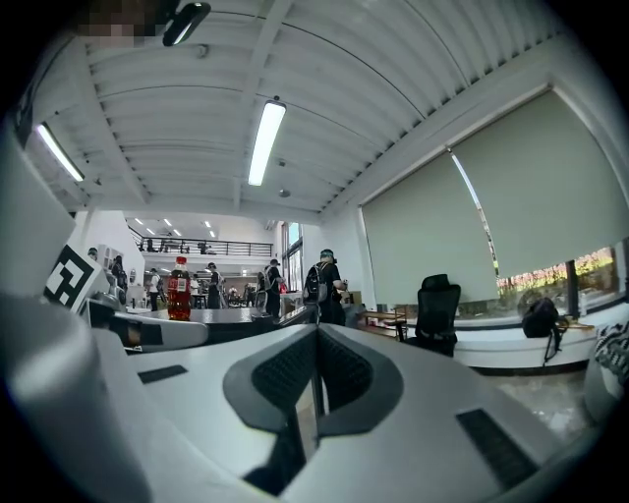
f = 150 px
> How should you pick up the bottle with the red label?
Grip it gently around the middle and keep it upright as you lift.
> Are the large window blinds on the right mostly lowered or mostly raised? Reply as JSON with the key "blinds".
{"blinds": "mostly lowered"}
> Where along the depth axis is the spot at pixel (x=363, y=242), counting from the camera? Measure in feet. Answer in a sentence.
It's about 7.9 ft away.
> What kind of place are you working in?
A large, bright indoor workspace
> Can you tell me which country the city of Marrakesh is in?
Morocco
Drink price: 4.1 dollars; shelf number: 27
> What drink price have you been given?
4.1 dollars
